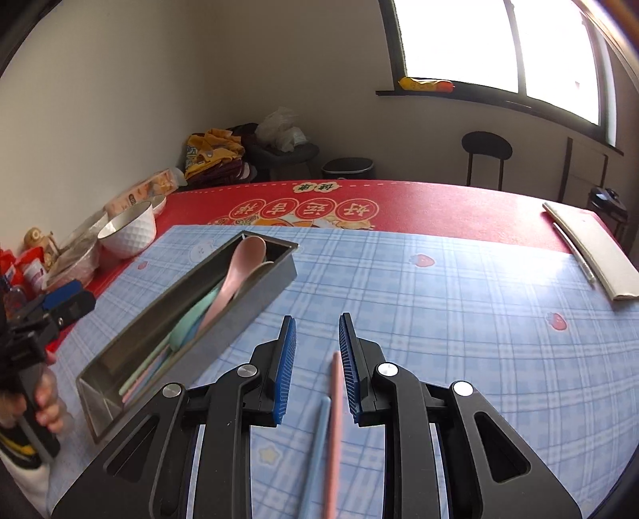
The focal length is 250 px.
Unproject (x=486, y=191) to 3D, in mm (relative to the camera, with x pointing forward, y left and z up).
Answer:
(393, -344, 149)

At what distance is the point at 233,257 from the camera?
0.270 metres

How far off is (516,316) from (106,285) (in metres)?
0.619

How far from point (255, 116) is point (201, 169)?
599mm

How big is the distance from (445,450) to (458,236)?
0.304 m

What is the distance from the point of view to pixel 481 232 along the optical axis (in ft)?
0.965

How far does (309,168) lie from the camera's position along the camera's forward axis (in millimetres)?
1213

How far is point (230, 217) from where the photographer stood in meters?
0.450

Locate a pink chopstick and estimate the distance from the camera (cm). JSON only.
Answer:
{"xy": [334, 419], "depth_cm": 14.8}

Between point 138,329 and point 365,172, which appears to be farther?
point 365,172

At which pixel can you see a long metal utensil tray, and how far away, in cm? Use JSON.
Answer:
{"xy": [256, 298], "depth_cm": 23.1}

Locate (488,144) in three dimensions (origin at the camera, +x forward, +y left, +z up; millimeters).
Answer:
(773, -747, 520)

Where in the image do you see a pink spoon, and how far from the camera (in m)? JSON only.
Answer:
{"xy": [240, 276], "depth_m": 0.257}

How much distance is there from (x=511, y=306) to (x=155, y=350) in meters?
0.375

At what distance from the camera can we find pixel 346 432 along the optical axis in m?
0.143

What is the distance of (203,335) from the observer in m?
0.182

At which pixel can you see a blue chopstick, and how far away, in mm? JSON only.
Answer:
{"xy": [316, 451], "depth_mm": 134}

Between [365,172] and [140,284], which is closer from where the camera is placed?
[140,284]

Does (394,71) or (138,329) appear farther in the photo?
(394,71)

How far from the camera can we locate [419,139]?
960mm

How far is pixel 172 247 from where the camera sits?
40.1 cm
